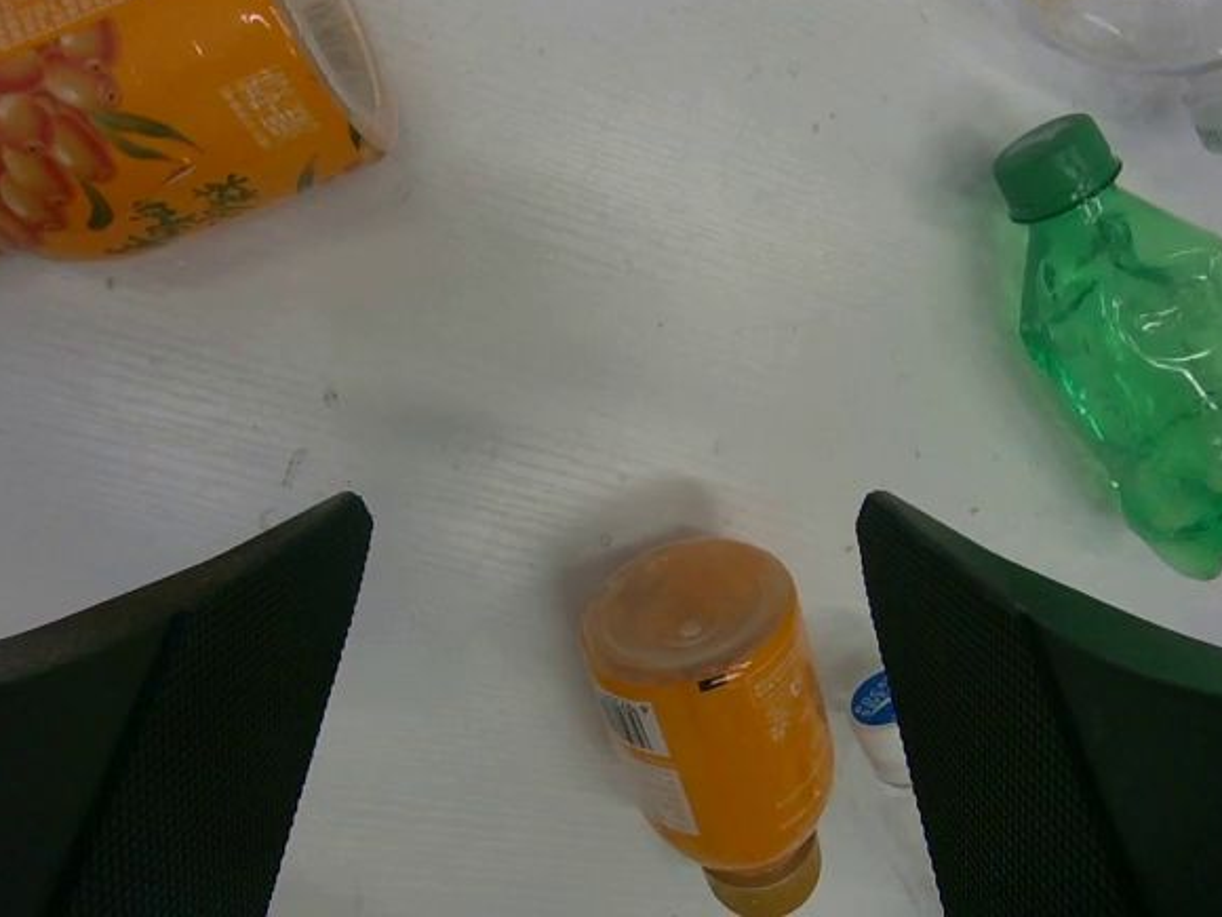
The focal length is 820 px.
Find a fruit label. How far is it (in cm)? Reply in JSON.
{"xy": [152, 53], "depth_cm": 14.5}
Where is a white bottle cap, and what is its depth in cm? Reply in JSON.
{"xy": [871, 709], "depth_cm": 26.7}
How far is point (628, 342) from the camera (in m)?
0.248
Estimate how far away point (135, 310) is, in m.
0.212
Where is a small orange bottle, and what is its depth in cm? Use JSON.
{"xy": [715, 717], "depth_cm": 20.4}
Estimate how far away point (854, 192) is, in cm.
25.7
